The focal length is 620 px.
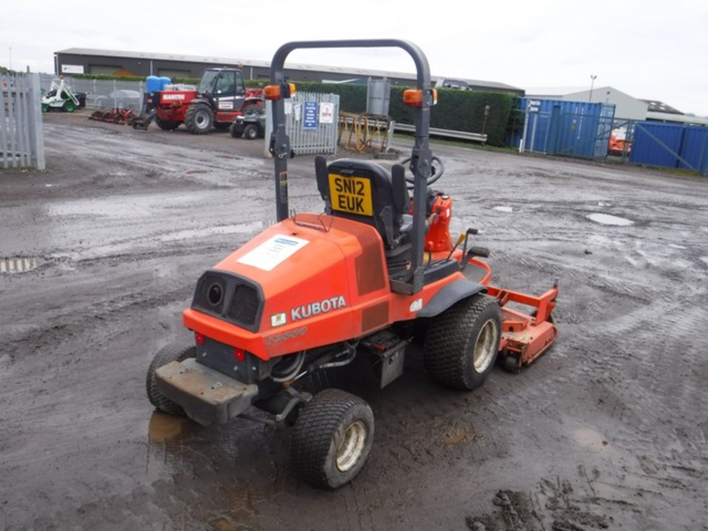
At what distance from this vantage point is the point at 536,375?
5066 millimetres

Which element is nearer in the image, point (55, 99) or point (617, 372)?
point (617, 372)

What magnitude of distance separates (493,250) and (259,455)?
19.3ft

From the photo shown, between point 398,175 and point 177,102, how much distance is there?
2117 centimetres

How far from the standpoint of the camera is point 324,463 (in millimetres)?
3312

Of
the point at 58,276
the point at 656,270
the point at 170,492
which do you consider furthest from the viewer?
the point at 656,270

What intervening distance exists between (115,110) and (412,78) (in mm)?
31423

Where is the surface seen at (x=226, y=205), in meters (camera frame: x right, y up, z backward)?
(-2.26, 1.07, -10.95)

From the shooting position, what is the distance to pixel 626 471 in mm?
3842

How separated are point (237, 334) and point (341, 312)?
651 millimetres

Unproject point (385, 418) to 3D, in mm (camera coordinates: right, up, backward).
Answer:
(216, -1058, -4266)

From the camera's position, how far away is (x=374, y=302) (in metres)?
3.85

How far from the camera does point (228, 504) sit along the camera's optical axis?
3316 millimetres

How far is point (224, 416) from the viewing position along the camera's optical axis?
3.20 metres

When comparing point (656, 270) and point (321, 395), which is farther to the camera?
point (656, 270)

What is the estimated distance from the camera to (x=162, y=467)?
11.8ft

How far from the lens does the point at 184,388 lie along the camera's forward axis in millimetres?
3342

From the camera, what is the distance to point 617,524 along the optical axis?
3357 millimetres

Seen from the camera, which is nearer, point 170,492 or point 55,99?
point 170,492

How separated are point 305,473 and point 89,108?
37238 mm

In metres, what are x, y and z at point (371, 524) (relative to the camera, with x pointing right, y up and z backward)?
(0.09, -1.37, -3.25)

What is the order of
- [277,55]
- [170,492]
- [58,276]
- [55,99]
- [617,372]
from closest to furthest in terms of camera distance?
[170,492] → [277,55] → [617,372] → [58,276] → [55,99]

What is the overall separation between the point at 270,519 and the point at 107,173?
472 inches
